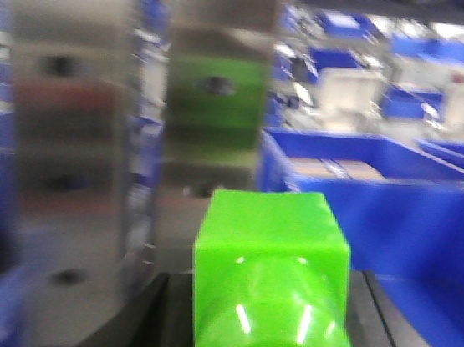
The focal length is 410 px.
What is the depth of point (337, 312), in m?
0.083
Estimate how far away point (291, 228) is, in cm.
9.5
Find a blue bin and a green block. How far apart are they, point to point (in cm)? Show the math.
Blue bin: pixel (451, 276), depth ≈ 65.0 cm
Green block: pixel (272, 251), depth ≈ 8.8 cm
Offset in the image plane ≈ 33.2 cm
Depth offset = 65.0 − 8.8 = 56.2 cm
Straight-line distance = √(offset in the image plane² + depth offset²) = √(33.2² + 56.2²) = 65.3 cm
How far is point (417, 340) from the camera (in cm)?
8.3
